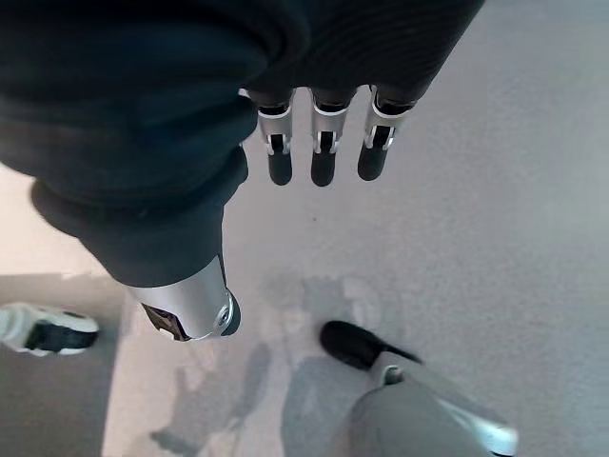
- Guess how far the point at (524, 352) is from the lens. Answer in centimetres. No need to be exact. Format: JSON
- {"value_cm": 55}
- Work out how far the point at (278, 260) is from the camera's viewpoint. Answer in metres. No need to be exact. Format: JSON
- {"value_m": 0.63}
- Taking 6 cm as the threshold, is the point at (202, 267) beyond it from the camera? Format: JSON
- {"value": true}
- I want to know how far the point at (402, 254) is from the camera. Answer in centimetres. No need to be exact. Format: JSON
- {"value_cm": 61}
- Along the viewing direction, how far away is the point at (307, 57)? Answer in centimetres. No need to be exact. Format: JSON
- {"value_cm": 8}
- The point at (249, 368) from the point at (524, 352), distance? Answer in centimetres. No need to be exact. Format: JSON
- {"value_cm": 51}
